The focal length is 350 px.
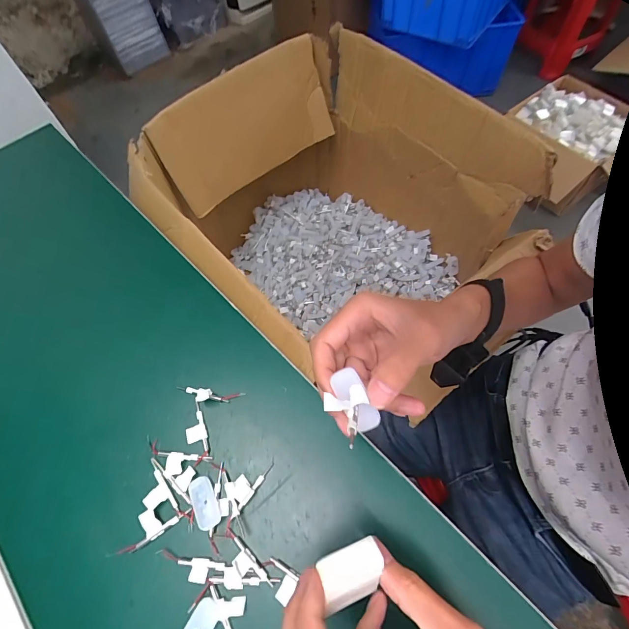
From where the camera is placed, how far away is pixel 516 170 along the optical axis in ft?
1.732

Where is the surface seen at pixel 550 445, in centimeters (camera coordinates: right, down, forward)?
(27.9, 15.5, 41.4)

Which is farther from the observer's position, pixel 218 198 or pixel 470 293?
pixel 218 198

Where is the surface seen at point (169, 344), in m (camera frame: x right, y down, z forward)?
(-0.165, 0.034, 0.399)

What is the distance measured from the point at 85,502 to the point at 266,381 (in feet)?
0.641

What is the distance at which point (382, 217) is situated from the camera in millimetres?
830

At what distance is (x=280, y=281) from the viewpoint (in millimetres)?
850

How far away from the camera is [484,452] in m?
0.493

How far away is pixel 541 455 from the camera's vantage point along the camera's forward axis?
41.7 centimetres

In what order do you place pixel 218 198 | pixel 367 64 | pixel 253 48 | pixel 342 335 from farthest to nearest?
pixel 253 48
pixel 218 198
pixel 367 64
pixel 342 335

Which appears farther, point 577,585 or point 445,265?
point 445,265

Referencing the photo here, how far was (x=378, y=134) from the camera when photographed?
71.2 cm

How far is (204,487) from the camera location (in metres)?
0.315

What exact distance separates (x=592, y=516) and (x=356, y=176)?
748mm

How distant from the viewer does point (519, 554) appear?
1.464 ft

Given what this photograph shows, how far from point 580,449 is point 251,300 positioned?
0.411 meters

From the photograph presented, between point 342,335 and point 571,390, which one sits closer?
point 342,335

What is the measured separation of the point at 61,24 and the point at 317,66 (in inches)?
71.48

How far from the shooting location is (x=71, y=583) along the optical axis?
29.2cm

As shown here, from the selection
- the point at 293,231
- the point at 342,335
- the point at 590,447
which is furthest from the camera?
the point at 293,231

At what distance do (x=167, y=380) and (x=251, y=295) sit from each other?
0.132 metres

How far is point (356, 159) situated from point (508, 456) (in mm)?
664

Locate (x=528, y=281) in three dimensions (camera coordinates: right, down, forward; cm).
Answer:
(23.7, -3.7, 38.8)
